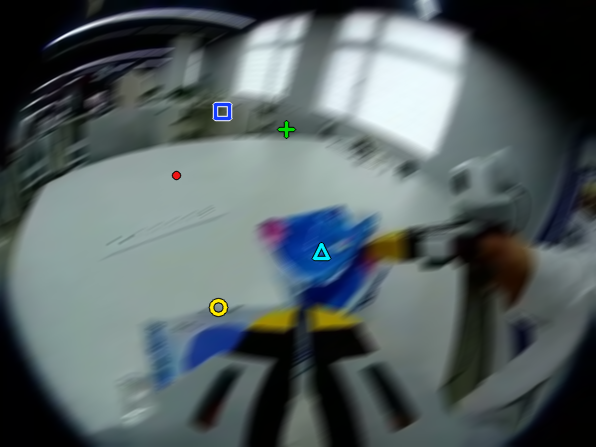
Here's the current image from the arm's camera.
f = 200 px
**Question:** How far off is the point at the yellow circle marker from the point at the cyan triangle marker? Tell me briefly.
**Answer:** Around 19.0 centimetres.

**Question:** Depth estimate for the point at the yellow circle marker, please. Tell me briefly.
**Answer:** That's 24.8 centimetres.

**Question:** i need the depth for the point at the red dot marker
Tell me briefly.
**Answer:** Depth: 50.5 centimetres.

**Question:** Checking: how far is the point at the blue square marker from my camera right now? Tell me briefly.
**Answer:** The camera is 258.8 centimetres from the point at the blue square marker.

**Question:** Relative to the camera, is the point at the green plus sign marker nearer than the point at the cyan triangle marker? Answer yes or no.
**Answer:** no

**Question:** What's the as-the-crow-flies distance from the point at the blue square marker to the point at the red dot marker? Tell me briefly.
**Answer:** Roughly 278.6 centimetres in a straight line.

